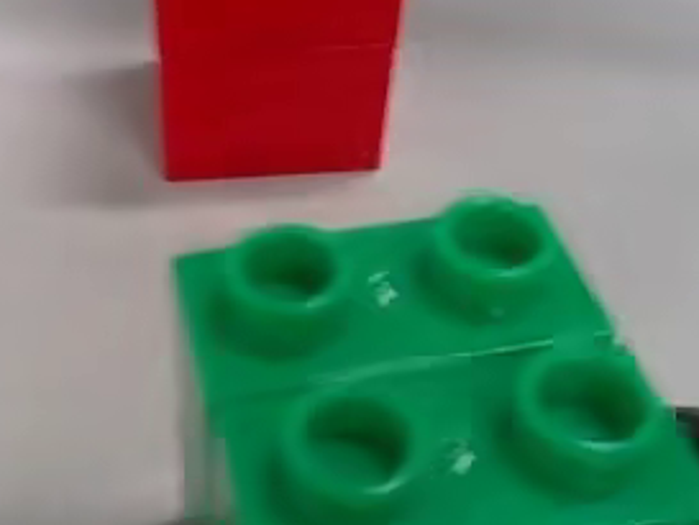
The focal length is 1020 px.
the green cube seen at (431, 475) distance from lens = 7 cm
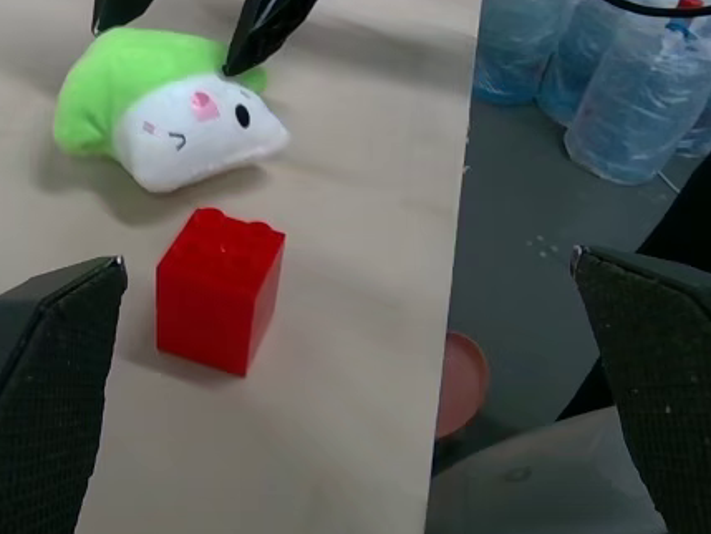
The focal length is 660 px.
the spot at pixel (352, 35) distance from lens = 42 cm
